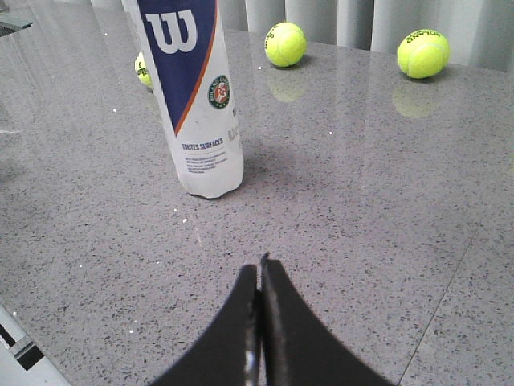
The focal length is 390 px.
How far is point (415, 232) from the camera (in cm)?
32.9
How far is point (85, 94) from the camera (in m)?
0.644
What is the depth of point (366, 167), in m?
0.405
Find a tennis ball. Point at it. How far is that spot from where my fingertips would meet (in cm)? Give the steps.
Where the fingertips would meet: at (262, 291), depth ≈ 11.7 cm
Tennis ball: at (423, 51), depth ≈ 49.8 cm
Forward = object depth − fingertip depth = 49.8 − 11.7 = 38.1 cm
Right of the fingertips ≈ 20.5 cm
Down from the fingertips ≈ -19.8 cm
Distance = √(forward² + right² + down²) = √(38.1² + 20.5² + (-19.8)²) = 47.6 cm
